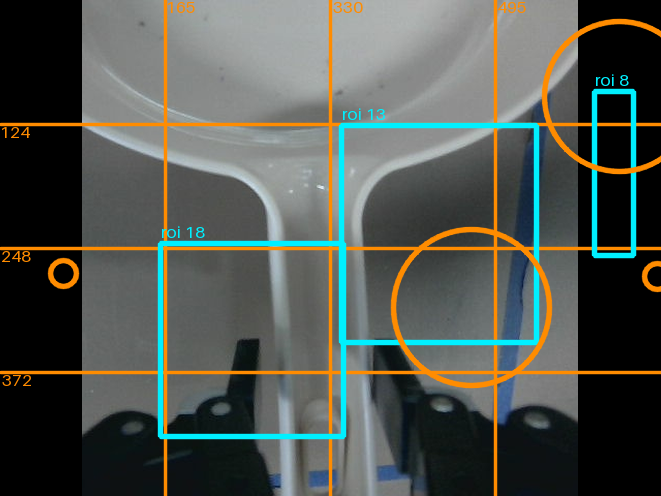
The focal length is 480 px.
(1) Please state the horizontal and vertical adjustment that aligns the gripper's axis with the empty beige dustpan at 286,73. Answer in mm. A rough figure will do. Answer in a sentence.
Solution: The planar move that aligns the end effector with the empty beige dustpan at 286,73 is 12 mm to the left and 100 mm up.
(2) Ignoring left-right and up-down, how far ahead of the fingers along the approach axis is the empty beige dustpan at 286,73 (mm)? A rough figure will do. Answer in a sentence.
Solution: The empty beige dustpan at 286,73 lies ahead of the gripper tips, along the gripper axis, by 67 mm.
